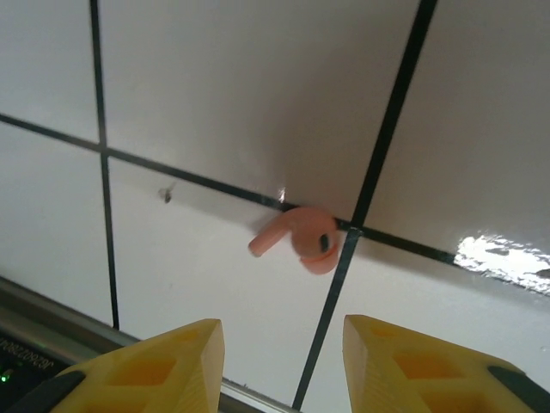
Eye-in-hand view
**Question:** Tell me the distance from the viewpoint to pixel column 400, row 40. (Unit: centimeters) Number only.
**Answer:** 8.5

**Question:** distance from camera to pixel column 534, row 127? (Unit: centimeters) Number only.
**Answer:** 8.3

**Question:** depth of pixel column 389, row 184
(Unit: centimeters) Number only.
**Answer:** 10.0

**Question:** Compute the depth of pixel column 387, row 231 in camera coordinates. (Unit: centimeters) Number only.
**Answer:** 10.6

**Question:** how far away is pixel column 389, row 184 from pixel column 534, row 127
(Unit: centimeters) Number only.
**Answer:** 3.7

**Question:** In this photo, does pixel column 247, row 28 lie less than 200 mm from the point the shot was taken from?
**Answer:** Yes

